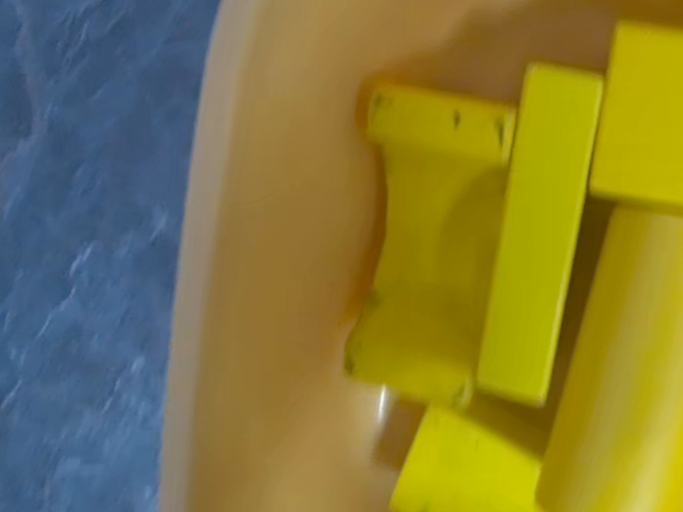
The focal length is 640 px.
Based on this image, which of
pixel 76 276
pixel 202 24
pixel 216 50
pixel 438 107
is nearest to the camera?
pixel 216 50

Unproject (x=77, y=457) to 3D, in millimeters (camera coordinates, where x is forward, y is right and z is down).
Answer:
(217, -74, 56)

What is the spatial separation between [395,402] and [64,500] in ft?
0.374

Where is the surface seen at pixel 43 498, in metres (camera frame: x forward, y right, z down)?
(0.225, -0.086, 0.070)

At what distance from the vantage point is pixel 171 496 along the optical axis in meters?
0.119

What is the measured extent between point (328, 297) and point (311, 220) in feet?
0.071

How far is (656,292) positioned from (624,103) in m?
0.034

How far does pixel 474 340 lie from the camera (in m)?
0.135

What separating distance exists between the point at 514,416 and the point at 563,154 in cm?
6.2

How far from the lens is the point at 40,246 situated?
0.209 meters

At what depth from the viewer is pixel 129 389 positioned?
206 mm

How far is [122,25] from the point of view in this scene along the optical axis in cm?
18.7

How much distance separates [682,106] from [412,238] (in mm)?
63

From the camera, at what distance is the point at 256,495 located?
0.438 feet

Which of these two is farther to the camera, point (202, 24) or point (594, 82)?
point (202, 24)

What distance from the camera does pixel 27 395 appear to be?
220 mm

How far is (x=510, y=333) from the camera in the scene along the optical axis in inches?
4.89

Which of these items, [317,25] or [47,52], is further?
[47,52]

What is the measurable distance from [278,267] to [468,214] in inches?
1.53

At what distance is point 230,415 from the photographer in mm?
124

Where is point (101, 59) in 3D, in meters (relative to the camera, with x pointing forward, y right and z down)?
(0.191, -0.059, -0.048)

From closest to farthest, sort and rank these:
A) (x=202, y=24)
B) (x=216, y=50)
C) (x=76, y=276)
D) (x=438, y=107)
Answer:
(x=216, y=50) → (x=438, y=107) → (x=202, y=24) → (x=76, y=276)

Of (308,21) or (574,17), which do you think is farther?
(574,17)
